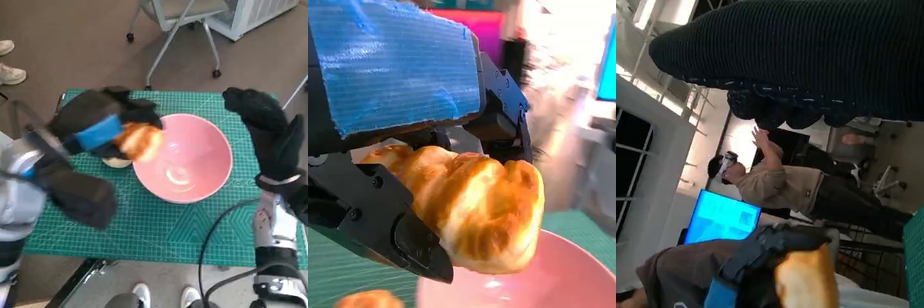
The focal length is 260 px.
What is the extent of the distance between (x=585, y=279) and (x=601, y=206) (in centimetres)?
84.0

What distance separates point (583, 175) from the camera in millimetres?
1015

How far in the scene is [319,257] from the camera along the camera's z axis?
1.224 feet

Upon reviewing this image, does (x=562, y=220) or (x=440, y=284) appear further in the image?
(x=562, y=220)

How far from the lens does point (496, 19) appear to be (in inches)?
57.54

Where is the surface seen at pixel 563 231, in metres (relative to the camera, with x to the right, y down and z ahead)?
(0.190, 0.145, 0.463)

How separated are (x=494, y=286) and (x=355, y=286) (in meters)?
0.176

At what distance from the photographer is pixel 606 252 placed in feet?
1.363

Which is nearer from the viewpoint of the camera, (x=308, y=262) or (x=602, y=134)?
(x=308, y=262)

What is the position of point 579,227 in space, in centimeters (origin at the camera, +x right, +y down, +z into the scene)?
(22.7, 14.3, 47.7)

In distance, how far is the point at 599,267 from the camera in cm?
26.8

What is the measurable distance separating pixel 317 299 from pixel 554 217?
41.0cm

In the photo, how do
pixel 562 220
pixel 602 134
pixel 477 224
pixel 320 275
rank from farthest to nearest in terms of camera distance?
1. pixel 602 134
2. pixel 562 220
3. pixel 320 275
4. pixel 477 224

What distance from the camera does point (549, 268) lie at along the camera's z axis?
30.2 cm

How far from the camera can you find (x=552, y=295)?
0.289 meters

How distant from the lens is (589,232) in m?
0.464

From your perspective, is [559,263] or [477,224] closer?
[477,224]

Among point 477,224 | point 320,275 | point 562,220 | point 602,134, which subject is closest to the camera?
point 477,224

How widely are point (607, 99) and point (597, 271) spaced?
40.26 inches

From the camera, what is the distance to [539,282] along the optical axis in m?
0.302

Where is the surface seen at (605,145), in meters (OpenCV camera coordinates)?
(0.538, -0.032, 0.920)

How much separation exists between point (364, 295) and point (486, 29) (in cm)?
151.8

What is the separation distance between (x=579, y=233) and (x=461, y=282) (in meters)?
0.283
